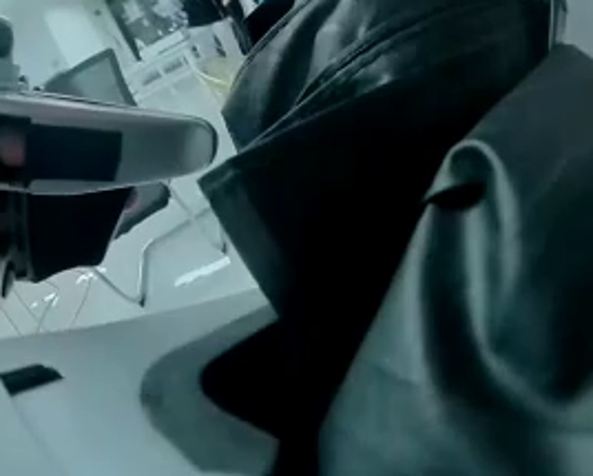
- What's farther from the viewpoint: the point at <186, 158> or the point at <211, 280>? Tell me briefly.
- The point at <211, 280> is the farther one.
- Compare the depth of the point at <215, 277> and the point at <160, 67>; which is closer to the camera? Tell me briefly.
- The point at <215, 277> is nearer the lens.
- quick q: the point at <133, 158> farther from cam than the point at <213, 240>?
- no
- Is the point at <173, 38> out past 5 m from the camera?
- no
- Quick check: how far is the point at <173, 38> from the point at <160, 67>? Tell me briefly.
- It's about 0.25 m.
